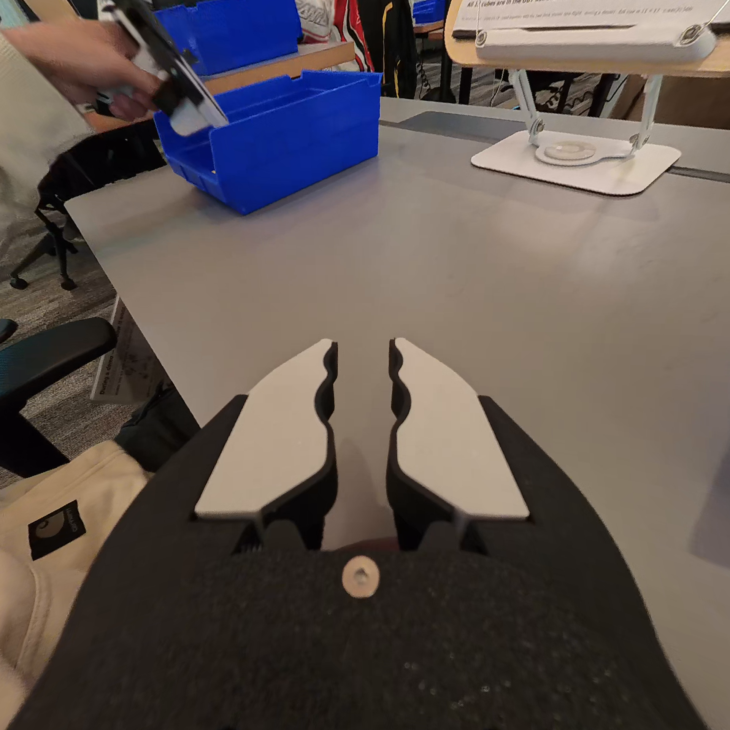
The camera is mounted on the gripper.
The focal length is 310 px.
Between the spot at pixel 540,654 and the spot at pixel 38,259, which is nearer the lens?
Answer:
spot at pixel 540,654
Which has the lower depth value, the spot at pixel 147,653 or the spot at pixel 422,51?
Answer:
spot at pixel 147,653
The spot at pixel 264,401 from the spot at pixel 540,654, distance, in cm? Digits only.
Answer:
7.8
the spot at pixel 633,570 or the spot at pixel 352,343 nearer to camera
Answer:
spot at pixel 633,570
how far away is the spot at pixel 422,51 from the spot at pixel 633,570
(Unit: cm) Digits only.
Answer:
483.8
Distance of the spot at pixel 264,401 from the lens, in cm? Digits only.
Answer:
9.1
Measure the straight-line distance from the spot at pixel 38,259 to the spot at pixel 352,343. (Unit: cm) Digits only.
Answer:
300.1
